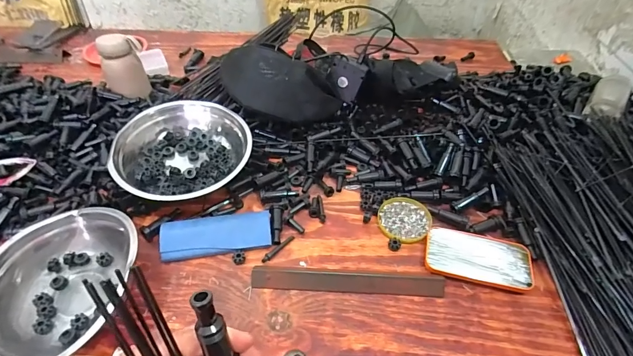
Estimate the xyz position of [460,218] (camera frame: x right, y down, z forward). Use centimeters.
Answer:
(23.0, 6.5, 58.1)

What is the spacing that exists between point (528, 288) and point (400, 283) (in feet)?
0.565

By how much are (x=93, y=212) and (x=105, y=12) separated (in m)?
1.812

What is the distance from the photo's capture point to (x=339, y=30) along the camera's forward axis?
1.646 metres

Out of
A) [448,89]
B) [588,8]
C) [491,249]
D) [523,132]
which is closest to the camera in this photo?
[491,249]

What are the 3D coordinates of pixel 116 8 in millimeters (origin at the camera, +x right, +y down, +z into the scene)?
(-1040, -882, 1885)

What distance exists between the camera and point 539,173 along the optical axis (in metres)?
0.609

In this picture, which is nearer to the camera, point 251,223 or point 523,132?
point 251,223

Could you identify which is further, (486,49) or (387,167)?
(486,49)

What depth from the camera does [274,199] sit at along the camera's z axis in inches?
23.93

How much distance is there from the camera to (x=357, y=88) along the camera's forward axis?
744 mm

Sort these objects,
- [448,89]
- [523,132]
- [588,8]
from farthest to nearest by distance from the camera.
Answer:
[588,8] → [448,89] → [523,132]

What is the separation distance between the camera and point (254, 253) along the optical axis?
0.546 metres

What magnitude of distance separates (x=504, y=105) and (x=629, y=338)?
480 millimetres

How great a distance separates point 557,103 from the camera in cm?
75.5

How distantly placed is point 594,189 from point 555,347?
10.27 inches

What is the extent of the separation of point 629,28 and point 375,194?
2.582ft

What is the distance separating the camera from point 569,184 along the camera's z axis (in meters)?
0.590

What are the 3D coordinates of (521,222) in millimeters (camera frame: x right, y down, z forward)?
(320, 70, 565)

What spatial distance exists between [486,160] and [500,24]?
3.978 feet

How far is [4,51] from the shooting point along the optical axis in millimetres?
991

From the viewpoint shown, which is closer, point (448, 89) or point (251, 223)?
point (251, 223)

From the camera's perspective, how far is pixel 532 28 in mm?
1300
